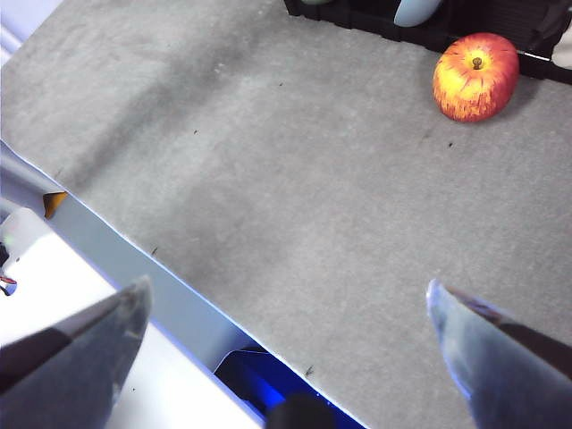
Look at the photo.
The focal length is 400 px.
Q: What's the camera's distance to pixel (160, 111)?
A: 21.4 inches
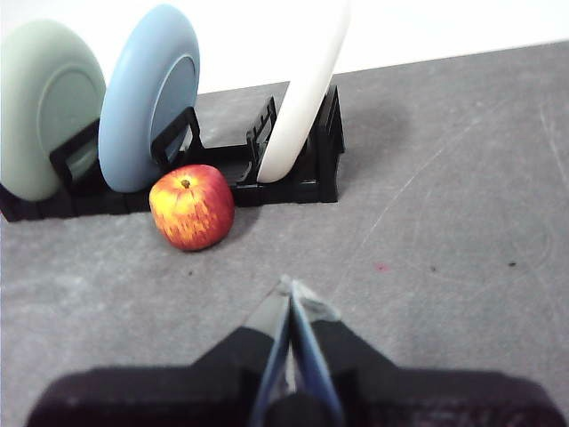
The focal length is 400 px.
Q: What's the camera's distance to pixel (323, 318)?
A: 4.0 inches
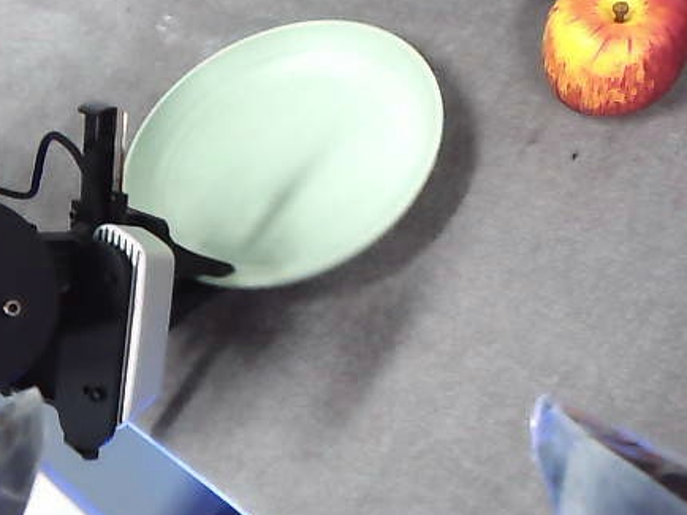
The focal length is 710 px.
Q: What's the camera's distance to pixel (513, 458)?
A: 13.4 inches
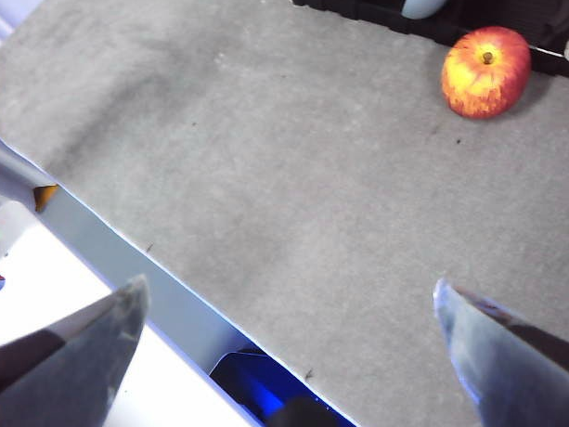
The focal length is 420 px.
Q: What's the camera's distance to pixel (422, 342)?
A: 12.9 inches
